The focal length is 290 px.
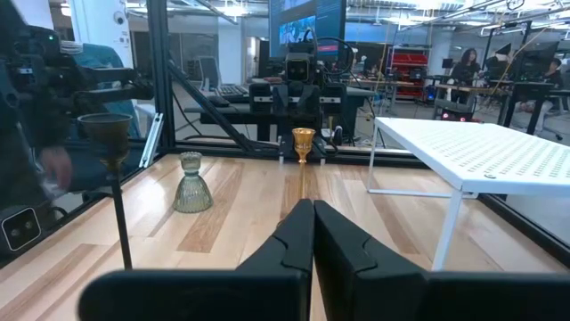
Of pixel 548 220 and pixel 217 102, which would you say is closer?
pixel 548 220

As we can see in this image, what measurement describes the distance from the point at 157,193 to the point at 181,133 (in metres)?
0.30

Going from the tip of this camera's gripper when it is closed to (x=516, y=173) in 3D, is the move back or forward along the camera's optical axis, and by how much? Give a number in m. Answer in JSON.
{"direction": "forward", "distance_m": 0.175}

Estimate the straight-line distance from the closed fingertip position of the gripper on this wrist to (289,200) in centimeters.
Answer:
44.1

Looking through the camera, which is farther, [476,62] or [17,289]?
[476,62]

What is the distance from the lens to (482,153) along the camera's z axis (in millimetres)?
347

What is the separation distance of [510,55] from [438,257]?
14.156 ft

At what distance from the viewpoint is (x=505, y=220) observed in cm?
50.9

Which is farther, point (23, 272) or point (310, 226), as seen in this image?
point (23, 272)

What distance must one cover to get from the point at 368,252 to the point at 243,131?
3.571 feet

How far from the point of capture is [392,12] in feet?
12.64

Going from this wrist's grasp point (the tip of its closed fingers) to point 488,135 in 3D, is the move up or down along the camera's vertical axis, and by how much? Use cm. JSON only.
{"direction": "up", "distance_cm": 5.9}

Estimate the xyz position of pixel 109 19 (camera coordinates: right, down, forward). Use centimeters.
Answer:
(-232.3, -188.7, 377.3)

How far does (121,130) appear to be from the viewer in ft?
0.63

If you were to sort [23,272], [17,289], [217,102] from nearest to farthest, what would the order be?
[17,289] → [23,272] → [217,102]

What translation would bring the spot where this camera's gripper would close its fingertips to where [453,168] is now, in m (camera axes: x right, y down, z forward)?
(0.156, -0.012, 0.176)

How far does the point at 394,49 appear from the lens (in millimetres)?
3953

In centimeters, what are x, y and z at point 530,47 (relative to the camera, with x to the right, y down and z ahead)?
(286.6, -134.3, 335.5)

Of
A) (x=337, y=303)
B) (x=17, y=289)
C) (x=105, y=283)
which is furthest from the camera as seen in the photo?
(x=17, y=289)

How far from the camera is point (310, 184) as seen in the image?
24.47 inches

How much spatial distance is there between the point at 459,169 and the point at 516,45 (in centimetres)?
432.1

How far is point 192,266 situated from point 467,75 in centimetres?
440.4

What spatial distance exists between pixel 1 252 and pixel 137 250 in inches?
5.78

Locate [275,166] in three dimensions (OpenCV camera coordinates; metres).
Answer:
(-0.026, 0.010, 0.722)

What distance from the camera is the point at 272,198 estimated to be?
55.2 cm

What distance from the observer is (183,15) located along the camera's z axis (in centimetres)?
417.5

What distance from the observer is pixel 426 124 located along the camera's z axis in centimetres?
51.8
